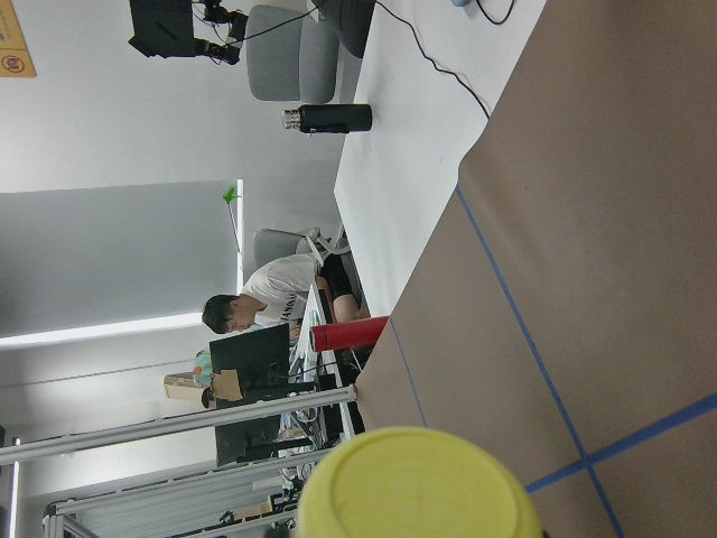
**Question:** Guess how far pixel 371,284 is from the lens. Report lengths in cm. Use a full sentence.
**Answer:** From where the picture was taken, pixel 371,284 is about 149.2 cm away.

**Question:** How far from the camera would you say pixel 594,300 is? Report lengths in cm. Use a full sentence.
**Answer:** The estimated depth of pixel 594,300 from the camera is 52.2 cm.

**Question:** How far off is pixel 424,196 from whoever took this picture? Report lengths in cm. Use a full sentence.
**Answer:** The camera sees pixel 424,196 at a depth of 110.7 cm.

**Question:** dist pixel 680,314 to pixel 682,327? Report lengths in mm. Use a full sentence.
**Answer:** Measured in 3D, the distance from pixel 680,314 to pixel 682,327 is 11 mm.

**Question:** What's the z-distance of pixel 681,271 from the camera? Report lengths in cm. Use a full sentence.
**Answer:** Relative to the camera, pixel 681,271 sits at a depth of 42.4 cm.

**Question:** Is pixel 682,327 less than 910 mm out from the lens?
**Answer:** Yep

